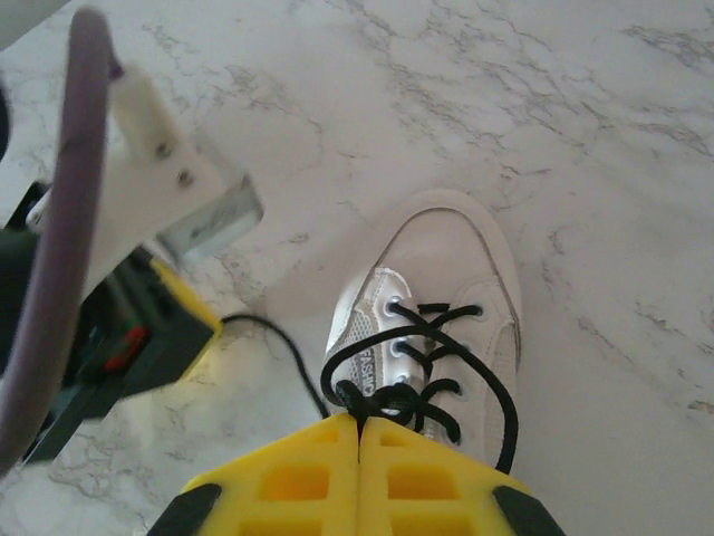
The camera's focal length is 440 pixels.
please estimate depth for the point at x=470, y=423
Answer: About 0.15 m.
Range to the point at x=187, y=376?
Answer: Maybe 0.25 m.
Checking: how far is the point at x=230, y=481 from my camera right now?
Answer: 0.07 m from the camera.
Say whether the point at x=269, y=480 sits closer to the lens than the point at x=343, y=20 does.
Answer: Yes
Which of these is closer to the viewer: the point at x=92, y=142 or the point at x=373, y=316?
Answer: The point at x=92, y=142, I think.
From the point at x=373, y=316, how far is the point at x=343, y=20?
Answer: The distance is about 0.31 m.
